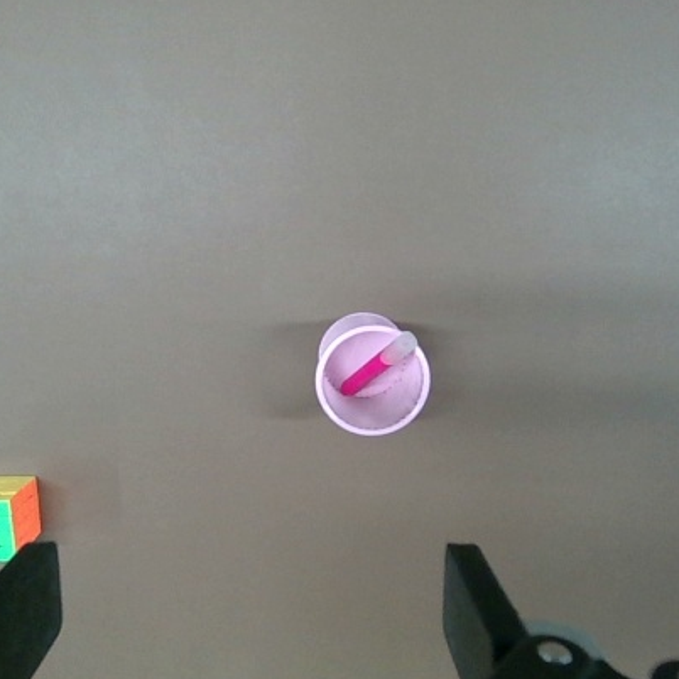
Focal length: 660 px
Q1. Does the hand have to go higher or lower in its camera image to point at the pink marker?
A1. Up.

Q2. What is the forward (approach-axis) distance from the jaw tips to the pink marker? Roughly is fine.
A2. About 35 cm.

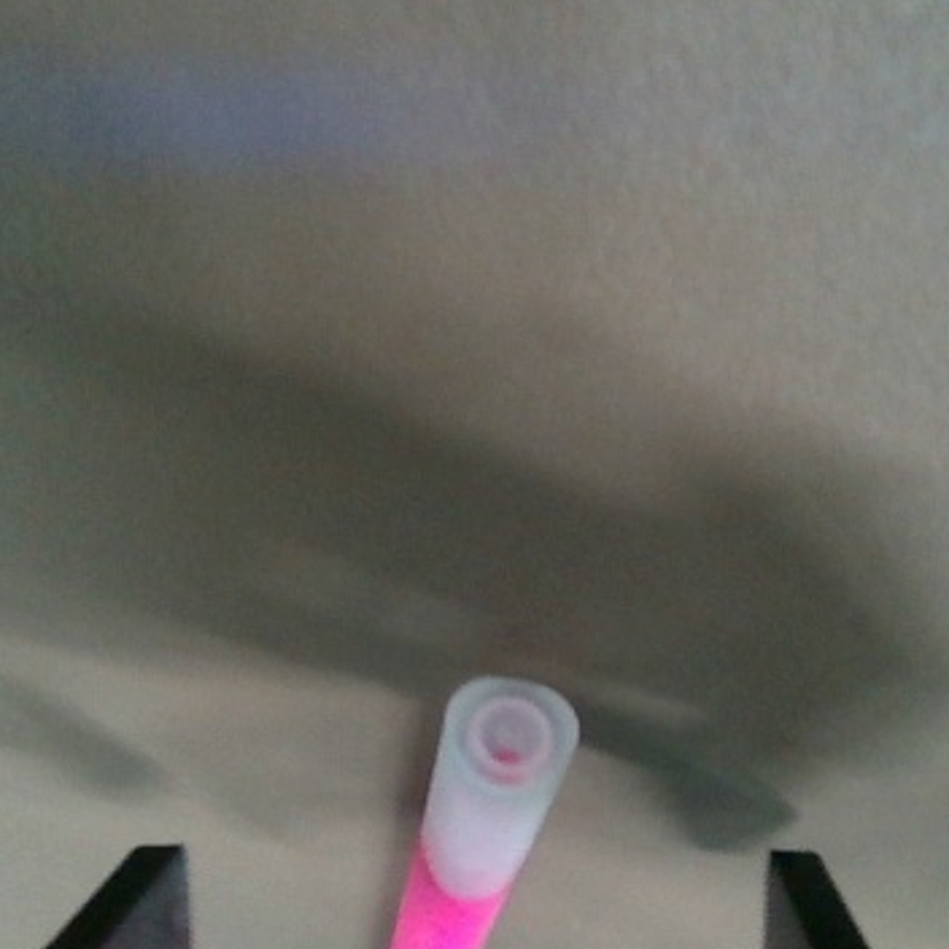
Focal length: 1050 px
Q3. Does the hand have to go higher or lower in its camera image to point at the pink marker?
A3. Up.

